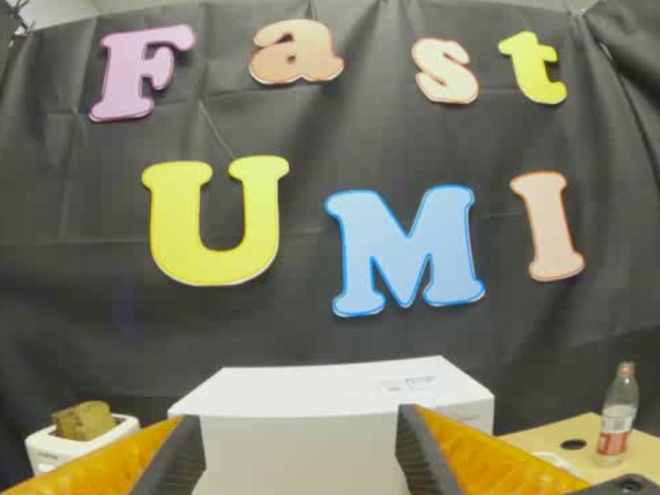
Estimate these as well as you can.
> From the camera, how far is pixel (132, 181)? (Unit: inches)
Around 39.0 in
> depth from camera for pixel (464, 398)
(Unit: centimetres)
Around 53.1 cm
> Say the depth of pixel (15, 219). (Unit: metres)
Around 0.897 m
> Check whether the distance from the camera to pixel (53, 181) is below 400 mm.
No
